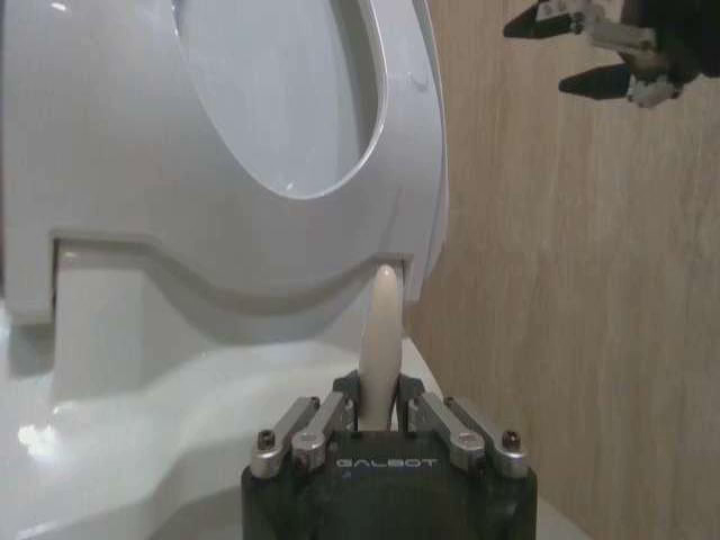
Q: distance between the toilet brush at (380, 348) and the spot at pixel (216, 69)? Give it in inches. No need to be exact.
10 inches
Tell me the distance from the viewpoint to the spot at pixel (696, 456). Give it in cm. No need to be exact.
48 centimeters
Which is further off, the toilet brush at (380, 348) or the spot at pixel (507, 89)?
The spot at pixel (507, 89)
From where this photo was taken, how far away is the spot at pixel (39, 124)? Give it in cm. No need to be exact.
22 centimeters
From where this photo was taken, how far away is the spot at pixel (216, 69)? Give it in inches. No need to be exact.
13 inches
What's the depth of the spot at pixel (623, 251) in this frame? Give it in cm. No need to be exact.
55 centimeters
